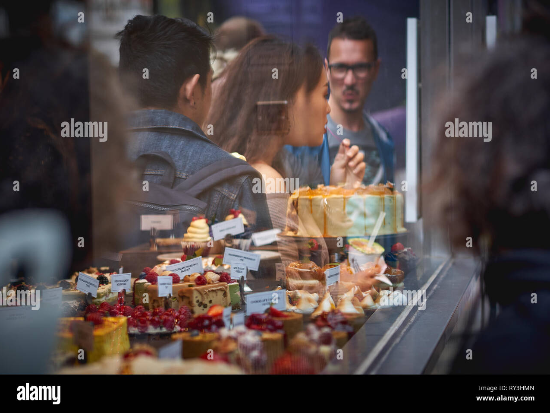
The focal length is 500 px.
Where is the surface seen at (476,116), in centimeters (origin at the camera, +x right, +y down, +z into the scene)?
(42, -19, 102)

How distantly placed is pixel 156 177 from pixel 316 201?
1142 millimetres

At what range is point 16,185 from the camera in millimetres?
3874

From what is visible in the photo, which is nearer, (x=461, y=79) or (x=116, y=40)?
(x=461, y=79)

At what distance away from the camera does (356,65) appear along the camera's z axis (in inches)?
169

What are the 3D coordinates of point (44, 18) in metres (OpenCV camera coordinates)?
(-1.81, -1.47, 3.90)

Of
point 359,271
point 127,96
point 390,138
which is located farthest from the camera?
point 390,138

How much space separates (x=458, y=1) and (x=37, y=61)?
12.7 ft

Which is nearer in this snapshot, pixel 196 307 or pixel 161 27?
pixel 196 307

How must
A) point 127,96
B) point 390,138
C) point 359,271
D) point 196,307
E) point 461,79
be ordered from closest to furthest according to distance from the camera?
point 461,79 < point 196,307 < point 359,271 < point 127,96 < point 390,138

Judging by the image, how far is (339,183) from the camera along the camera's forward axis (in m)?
4.05

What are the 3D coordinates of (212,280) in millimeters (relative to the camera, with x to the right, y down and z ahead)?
(-344, 406, 2725)

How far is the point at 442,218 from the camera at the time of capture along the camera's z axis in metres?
1.06

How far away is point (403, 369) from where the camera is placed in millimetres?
1787

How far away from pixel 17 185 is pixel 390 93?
10.7 feet

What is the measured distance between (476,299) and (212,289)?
203cm

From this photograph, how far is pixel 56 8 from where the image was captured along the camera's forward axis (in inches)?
153

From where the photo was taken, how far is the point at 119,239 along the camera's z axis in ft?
12.4

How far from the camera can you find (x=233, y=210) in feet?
11.4

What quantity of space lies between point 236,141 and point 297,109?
1.79ft
